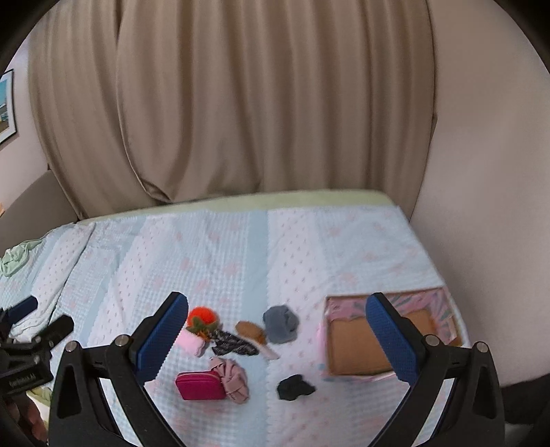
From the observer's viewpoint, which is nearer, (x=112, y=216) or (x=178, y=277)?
(x=178, y=277)

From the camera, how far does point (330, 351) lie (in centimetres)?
42.0

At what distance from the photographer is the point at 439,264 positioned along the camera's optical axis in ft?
2.28

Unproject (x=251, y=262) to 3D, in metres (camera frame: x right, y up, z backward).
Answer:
(-0.071, -0.093, -0.639)

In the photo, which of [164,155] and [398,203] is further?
[398,203]

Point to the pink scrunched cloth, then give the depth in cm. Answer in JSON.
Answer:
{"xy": [234, 378], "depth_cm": 35.3}

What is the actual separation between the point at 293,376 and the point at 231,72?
947mm

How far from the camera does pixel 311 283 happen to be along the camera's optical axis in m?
0.57

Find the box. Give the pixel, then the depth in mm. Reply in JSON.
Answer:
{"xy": [354, 358], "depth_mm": 402}

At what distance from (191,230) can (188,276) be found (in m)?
0.21

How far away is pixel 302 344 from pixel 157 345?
0.45 meters

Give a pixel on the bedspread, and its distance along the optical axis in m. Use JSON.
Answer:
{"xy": [241, 248], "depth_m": 0.682}

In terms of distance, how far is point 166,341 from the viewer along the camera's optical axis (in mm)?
79

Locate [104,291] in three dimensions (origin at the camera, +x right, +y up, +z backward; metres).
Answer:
(-0.605, -0.212, -0.549)

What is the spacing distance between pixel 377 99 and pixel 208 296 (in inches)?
37.53

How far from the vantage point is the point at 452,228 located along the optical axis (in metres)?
0.61

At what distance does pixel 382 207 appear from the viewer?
2.652 feet

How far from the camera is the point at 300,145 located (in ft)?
2.75

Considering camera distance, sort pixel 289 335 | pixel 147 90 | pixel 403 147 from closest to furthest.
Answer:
pixel 289 335, pixel 147 90, pixel 403 147

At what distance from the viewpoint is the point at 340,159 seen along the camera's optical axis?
0.87m
